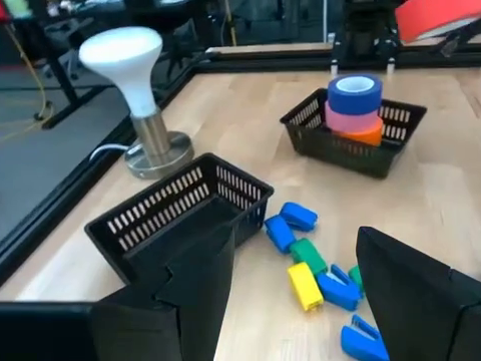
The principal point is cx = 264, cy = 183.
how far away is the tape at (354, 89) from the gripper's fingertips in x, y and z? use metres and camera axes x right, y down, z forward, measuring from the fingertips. 0.091, -0.126, 0.256
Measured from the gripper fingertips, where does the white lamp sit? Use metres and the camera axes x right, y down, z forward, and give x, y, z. -0.173, -0.167, 0.253
